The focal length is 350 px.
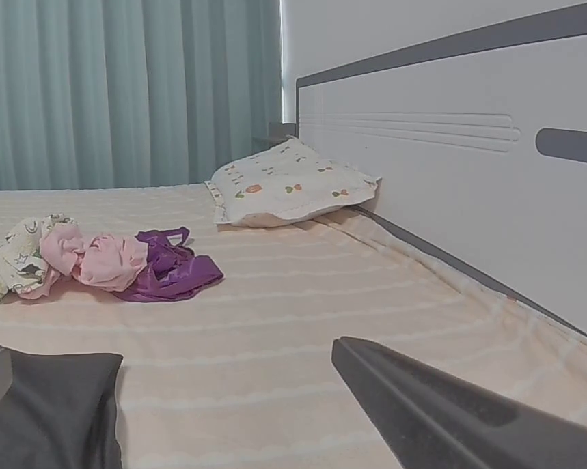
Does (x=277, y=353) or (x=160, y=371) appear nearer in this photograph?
(x=160, y=371)

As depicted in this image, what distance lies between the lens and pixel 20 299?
0.490 metres

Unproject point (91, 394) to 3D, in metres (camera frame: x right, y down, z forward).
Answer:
(-0.193, 0.175, 0.316)

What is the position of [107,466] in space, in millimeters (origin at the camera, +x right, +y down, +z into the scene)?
(-139, 208, 254)

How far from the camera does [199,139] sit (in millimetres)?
1787

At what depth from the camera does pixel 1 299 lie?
47.3 centimetres

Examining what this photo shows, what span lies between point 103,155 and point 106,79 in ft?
1.337

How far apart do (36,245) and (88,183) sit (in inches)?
52.21

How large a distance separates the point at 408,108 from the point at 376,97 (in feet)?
0.506

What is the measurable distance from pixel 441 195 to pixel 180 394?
631 mm

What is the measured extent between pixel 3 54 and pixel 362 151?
5.966 ft

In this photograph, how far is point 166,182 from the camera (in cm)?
178.7

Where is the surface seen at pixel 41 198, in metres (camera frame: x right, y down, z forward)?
(-0.963, -0.116, 1.136)

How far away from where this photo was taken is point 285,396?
40.5 cm

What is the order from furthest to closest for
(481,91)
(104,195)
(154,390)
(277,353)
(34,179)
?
(34,179) > (104,195) > (481,91) > (277,353) > (154,390)

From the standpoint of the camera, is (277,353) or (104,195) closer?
(277,353)

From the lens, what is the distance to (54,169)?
1.562 meters

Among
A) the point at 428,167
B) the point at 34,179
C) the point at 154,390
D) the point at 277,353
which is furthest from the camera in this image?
the point at 34,179

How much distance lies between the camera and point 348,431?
362 millimetres

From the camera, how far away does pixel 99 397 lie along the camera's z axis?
0.318 m

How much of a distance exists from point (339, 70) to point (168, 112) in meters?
0.959

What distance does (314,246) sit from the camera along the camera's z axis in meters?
0.875

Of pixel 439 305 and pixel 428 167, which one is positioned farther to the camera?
pixel 428 167
